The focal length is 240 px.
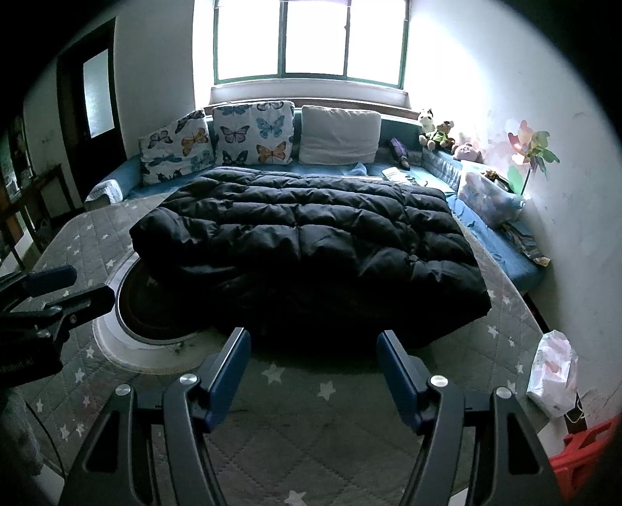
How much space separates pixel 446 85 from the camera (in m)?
1.468

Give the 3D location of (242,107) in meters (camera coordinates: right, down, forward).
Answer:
(-0.549, -1.259, 1.516)

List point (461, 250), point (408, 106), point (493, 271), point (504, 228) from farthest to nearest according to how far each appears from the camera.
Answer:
1. point (408, 106)
2. point (504, 228)
3. point (493, 271)
4. point (461, 250)

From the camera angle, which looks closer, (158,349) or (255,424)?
(255,424)

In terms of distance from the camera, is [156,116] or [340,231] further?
[156,116]

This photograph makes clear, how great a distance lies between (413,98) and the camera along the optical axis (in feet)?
6.781

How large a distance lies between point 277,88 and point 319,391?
108.41 inches

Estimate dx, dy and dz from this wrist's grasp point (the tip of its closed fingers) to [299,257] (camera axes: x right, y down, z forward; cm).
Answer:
(-1.4, -4.7, 11.5)

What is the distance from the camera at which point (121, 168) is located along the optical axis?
1361mm

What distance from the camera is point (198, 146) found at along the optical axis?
1.632 m

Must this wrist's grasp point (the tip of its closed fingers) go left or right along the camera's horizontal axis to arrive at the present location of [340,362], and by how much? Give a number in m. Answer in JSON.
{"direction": "right", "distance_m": 0.030}

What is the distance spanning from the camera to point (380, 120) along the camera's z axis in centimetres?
163.6

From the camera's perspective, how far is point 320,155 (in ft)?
5.620

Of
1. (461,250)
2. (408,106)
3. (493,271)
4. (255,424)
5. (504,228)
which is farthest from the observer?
(408,106)

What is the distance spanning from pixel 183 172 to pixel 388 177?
1.748 meters

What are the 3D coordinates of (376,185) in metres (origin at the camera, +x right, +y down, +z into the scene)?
(0.095, -0.122, 0.331)

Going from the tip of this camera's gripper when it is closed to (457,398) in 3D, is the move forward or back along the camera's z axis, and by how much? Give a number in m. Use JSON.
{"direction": "back", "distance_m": 0.068}

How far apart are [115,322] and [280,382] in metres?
0.283

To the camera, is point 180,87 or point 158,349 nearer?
point 158,349

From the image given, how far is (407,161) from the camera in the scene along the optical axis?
5.571 ft

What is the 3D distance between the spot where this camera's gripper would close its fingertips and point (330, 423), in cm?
13.5

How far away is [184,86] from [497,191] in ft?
8.139

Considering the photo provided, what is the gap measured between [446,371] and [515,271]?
958mm

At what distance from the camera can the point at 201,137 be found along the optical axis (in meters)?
1.609

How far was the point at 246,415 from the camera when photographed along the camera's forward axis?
0.667ft

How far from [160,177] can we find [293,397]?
2.081 metres

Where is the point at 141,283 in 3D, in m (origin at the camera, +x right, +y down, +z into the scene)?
(-0.296, 0.027, 0.337)
